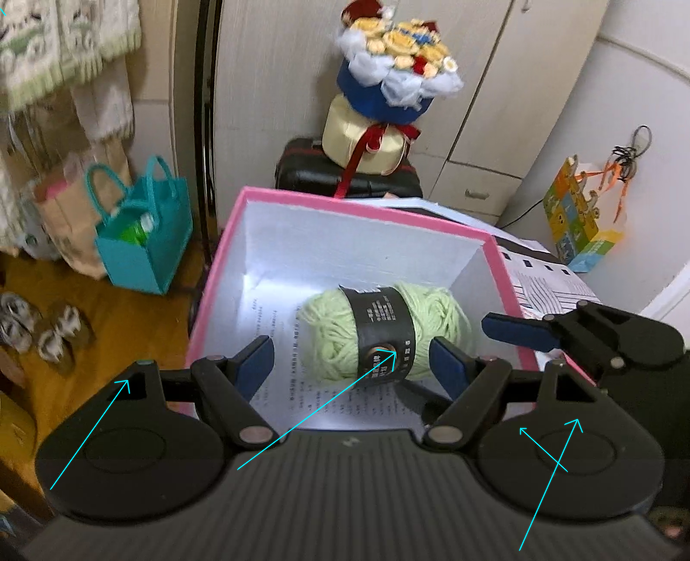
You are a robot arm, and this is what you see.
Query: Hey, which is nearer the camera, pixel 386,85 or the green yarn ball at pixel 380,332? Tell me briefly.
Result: the green yarn ball at pixel 380,332
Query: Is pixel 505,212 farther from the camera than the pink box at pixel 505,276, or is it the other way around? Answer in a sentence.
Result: Pixel 505,212 is the farther one.
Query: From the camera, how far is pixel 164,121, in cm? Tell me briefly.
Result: Looks like 82.4 cm.
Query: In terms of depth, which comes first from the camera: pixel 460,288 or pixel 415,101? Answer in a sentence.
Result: Pretty sure it's pixel 460,288.
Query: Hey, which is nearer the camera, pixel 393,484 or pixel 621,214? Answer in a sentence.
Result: That's pixel 393,484.
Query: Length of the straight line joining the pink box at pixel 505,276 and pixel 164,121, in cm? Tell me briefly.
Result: 103.4 cm
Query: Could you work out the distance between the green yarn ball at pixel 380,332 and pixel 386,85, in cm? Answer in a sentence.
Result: My estimate is 46.6 cm.
